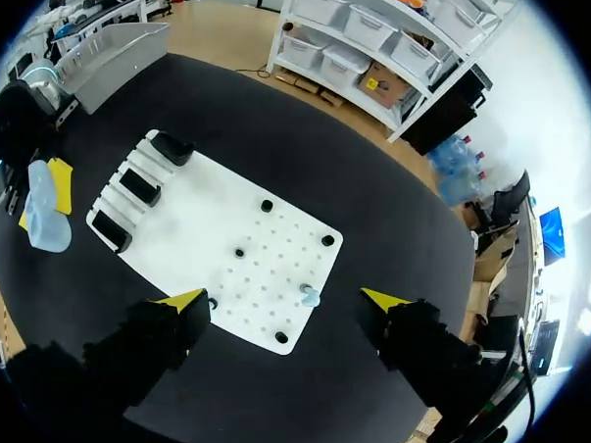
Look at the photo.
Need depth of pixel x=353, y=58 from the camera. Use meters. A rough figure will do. 1.09
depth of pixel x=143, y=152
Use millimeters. 204
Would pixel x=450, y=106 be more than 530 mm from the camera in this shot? yes
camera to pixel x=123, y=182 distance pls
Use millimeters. 167
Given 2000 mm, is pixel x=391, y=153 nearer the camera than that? yes
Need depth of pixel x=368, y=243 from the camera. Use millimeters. 263
